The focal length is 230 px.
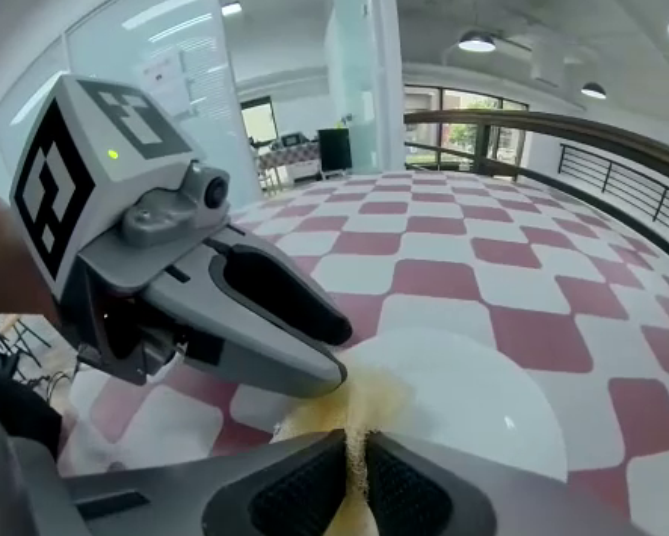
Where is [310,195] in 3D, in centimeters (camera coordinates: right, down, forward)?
(-6.0, -17.9, 56.3)

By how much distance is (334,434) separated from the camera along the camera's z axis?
9.0cm

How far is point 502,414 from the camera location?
0.099 metres

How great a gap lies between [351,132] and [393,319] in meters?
2.540

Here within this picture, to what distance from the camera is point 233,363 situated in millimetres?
89

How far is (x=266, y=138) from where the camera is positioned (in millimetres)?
3578

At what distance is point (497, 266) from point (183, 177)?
28.1 cm

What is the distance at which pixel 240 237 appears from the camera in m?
0.149

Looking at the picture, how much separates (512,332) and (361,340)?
0.123 meters

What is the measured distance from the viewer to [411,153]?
13.372ft

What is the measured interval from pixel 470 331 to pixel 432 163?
4709 mm

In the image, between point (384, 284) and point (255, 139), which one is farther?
point (255, 139)

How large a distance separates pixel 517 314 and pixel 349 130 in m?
2.606

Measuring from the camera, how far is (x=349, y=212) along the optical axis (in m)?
0.413

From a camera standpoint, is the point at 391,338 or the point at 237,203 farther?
the point at 237,203

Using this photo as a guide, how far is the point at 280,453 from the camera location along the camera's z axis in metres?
0.067

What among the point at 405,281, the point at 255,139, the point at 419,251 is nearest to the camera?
the point at 405,281

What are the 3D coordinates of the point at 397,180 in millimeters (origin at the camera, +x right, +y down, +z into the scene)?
(161, -235, 581)

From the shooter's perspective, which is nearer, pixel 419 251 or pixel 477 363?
pixel 477 363

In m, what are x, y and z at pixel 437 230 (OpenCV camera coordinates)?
(0.143, -0.057, 0.305)

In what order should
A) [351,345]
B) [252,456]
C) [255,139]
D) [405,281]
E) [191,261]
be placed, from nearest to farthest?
1. [252,456]
2. [191,261]
3. [351,345]
4. [405,281]
5. [255,139]

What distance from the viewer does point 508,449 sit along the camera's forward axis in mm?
83

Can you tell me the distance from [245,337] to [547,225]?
45.3 cm
